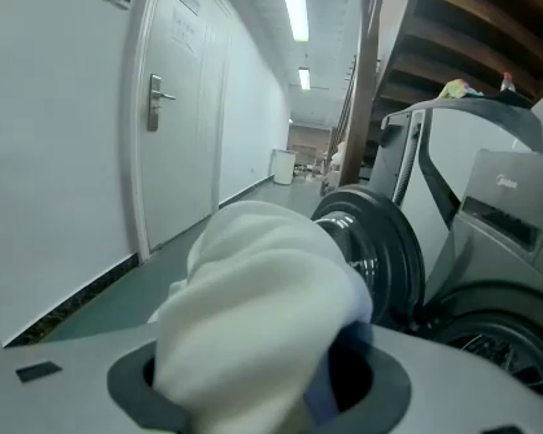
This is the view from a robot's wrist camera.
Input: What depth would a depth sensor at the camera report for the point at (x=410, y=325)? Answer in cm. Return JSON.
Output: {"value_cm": 32}
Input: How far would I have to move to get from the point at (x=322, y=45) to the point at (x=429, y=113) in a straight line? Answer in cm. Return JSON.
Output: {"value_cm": 315}
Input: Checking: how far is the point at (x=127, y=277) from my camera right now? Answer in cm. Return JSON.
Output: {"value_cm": 96}
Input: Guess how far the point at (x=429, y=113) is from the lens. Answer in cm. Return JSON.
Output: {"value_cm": 54}
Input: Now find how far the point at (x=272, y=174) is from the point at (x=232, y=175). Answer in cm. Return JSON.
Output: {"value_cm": 216}
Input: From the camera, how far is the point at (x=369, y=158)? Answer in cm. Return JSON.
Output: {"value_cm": 186}
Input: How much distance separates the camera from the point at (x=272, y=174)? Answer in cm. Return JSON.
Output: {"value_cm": 444}
